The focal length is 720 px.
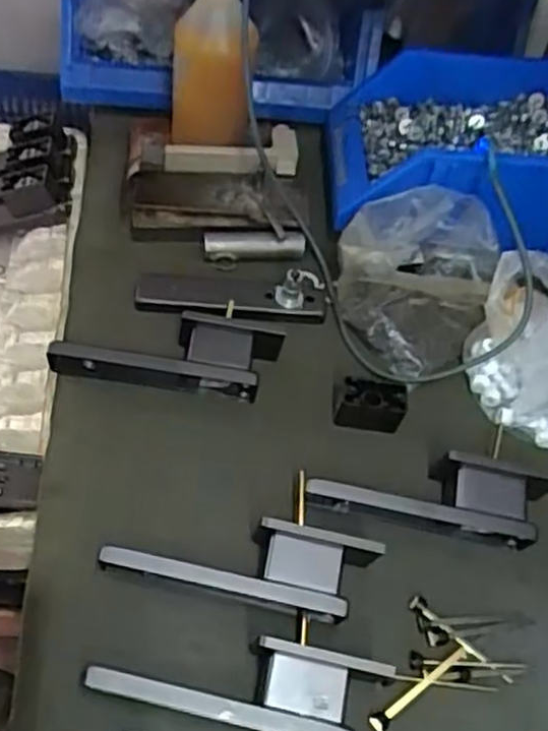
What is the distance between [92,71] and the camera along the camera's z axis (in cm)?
74.5

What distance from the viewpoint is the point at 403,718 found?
1.501ft

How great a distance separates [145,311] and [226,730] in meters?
0.351

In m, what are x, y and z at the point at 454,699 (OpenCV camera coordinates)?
(0.119, 0.224, 0.474)

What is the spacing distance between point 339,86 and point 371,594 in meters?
0.517

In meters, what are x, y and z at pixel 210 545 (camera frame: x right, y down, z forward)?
(-0.048, 0.133, 0.511)

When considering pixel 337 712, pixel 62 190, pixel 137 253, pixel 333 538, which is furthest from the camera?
pixel 62 190

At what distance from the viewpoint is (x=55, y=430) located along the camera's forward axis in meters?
0.546

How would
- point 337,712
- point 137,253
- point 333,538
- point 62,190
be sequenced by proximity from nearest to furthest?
point 337,712, point 333,538, point 137,253, point 62,190

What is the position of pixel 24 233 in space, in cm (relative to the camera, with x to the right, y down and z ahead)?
(-27.0, -13.9, 76.0)

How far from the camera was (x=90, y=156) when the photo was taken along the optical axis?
787mm

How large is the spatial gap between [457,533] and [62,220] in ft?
1.649

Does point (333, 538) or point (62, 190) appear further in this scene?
point (62, 190)

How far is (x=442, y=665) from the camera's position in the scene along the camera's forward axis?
48.3cm

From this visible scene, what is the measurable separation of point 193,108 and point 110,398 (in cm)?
29.6

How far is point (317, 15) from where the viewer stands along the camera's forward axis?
30.71 inches

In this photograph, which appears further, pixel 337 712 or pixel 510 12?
pixel 510 12

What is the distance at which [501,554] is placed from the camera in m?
0.546

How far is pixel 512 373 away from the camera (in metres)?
0.616

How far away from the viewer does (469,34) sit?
85.7 centimetres

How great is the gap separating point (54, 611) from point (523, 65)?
0.649m

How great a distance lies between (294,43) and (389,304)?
368 millimetres
